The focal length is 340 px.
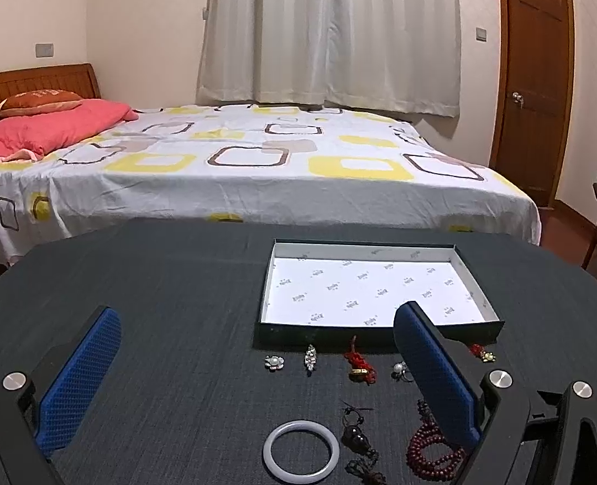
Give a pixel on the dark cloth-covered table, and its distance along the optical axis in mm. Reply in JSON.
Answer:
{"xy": [171, 314], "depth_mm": 434}

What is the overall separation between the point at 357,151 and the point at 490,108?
5.407 feet

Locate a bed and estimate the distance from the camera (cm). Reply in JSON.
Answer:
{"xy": [242, 170], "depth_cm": 80.6}

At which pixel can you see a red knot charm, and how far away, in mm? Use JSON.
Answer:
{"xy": [359, 366], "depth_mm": 366}

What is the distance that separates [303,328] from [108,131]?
141.7 cm

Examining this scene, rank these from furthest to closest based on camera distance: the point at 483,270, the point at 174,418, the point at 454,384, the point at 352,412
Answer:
the point at 483,270 → the point at 352,412 → the point at 174,418 → the point at 454,384

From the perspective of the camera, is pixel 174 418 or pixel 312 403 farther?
pixel 312 403

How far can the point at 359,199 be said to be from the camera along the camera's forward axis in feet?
2.46

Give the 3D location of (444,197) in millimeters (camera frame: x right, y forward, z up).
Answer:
(347, 748, 99)

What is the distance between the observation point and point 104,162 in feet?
2.79

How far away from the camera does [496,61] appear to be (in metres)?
1.81

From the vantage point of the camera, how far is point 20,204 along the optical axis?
29.34 inches

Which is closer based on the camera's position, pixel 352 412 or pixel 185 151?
pixel 352 412

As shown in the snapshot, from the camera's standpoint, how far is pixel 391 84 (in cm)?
185.1

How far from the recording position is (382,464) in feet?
0.85

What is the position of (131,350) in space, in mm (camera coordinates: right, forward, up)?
(-199, 364, -136)

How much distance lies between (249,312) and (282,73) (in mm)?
1761

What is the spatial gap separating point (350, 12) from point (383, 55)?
12.58 inches

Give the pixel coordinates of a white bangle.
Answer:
(300, 452)

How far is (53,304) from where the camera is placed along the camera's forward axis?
408mm

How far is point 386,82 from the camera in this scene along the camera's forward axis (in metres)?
1.84

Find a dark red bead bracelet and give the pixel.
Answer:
(430, 449)

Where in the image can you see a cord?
[356,438]
